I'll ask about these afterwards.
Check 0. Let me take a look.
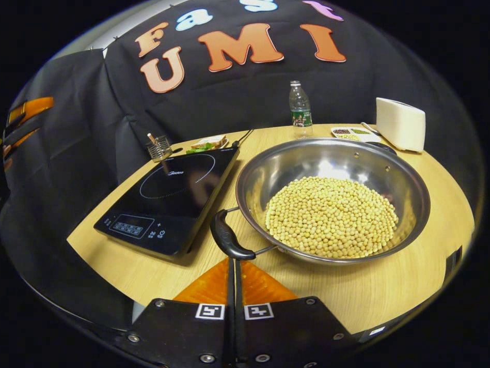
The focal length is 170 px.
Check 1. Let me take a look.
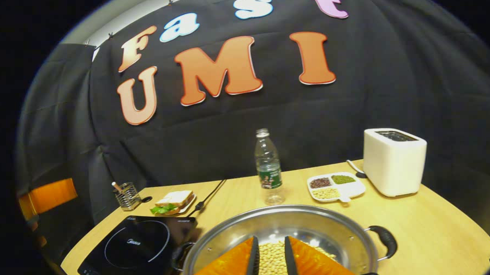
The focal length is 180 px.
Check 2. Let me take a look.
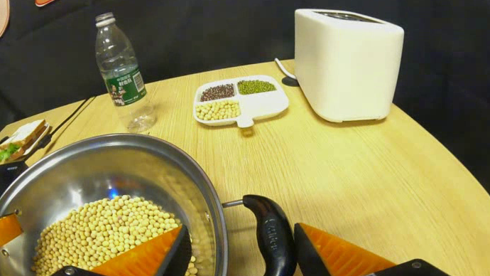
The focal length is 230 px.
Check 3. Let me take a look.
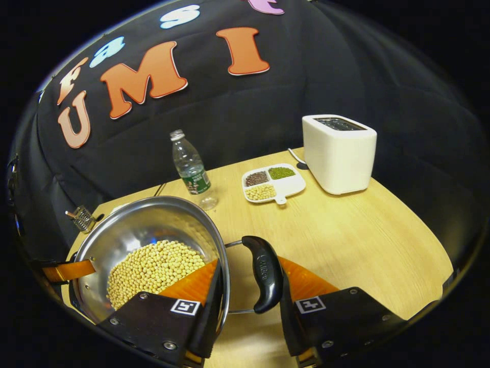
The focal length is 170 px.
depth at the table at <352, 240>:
21.4 centimetres
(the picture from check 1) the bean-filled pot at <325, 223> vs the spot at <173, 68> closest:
The bean-filled pot at <325, 223>
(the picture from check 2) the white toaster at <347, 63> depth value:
22.5 centimetres
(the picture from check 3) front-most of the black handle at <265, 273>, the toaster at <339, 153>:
The black handle
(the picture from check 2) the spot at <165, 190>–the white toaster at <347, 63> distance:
24.3 centimetres
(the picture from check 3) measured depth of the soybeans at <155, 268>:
17.0 centimetres
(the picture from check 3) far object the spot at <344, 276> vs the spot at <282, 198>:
The spot at <282, 198>
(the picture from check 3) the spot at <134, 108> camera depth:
44.2 centimetres
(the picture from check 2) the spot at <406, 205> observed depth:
16.9 centimetres
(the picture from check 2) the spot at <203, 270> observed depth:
13.9 centimetres
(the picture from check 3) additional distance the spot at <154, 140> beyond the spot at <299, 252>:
30.7 centimetres
